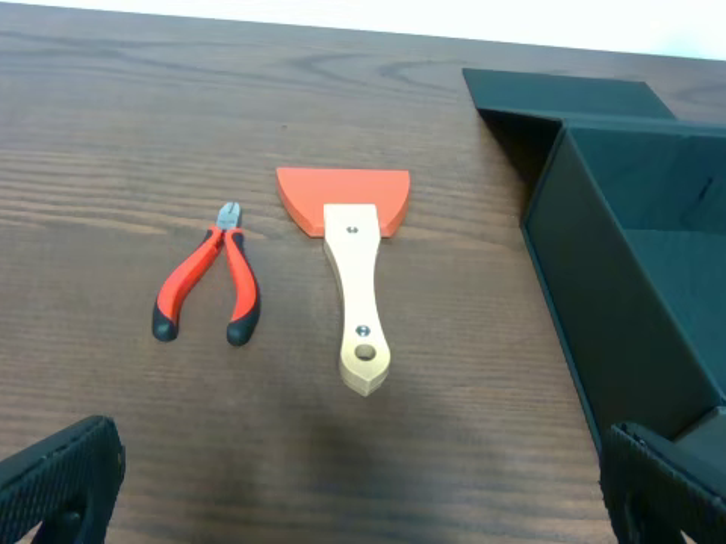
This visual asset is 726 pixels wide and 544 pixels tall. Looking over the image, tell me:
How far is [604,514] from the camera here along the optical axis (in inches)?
8.47

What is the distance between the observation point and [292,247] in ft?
1.021

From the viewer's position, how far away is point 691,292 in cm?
30.8

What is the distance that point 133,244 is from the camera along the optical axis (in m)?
0.301

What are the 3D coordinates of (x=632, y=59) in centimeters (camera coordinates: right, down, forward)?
(31.2, -24.5, 56.2)

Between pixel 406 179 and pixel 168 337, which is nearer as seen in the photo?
pixel 168 337

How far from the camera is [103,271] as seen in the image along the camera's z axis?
0.285 m

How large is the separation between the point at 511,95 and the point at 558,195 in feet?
0.734

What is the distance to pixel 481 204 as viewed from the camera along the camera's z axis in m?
0.357

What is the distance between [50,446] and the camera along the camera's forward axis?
7.7cm

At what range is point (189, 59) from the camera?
469mm

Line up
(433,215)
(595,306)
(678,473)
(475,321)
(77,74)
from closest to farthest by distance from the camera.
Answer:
(678,473) < (595,306) < (475,321) < (433,215) < (77,74)

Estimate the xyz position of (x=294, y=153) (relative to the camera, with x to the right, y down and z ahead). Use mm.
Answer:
(-53, -92, 380)

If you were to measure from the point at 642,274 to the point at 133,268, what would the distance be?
26.5 cm

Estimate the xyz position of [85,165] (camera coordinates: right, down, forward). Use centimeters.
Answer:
(-19.8, -7.6, 34.9)

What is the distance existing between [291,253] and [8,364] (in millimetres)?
157

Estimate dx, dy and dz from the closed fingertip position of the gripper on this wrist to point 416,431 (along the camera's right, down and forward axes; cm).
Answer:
(2.6, 4.2, 13.9)

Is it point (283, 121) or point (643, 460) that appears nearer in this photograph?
point (643, 460)

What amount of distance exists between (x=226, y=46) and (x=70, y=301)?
33.6cm

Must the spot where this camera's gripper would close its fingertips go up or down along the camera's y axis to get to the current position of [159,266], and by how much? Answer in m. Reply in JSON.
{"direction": "up", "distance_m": 0.037}

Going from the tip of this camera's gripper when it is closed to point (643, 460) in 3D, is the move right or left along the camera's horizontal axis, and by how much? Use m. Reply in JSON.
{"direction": "right", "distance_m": 0.048}

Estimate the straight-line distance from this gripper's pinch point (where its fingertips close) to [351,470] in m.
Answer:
0.136

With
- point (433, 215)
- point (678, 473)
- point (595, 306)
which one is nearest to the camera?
point (678, 473)

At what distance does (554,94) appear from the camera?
481 mm

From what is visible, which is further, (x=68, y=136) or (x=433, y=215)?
(x=68, y=136)

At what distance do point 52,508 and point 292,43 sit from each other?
520mm
